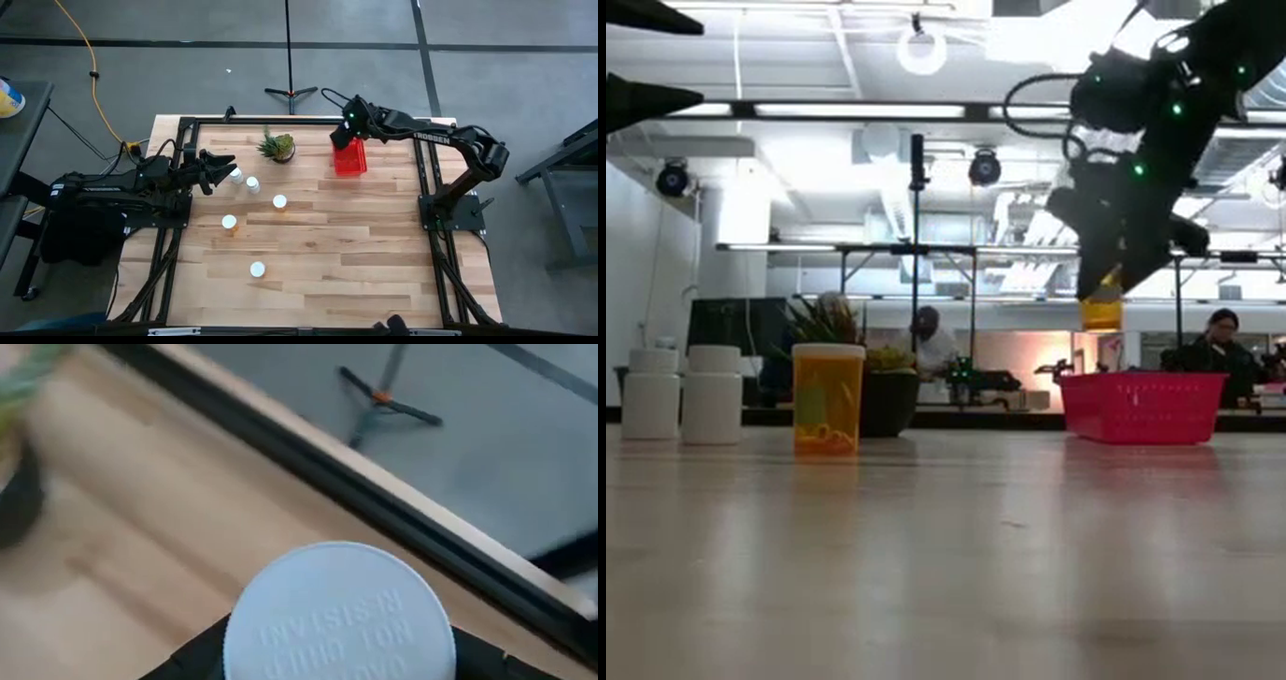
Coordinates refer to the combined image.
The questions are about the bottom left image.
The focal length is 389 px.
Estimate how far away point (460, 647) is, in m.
0.078
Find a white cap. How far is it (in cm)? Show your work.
Position in the image: (339, 652)
Endpoints: (223, 655), (456, 655)
Apparent size = 456 − 223 = 233 px
Physical size ≈ 4.5 cm
Distance = focal length × physical size ÷ apparent size = 389 × 4.5 ÷ 233 = 7.5 cm
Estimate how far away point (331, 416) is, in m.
1.309
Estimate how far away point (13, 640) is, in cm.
23.3
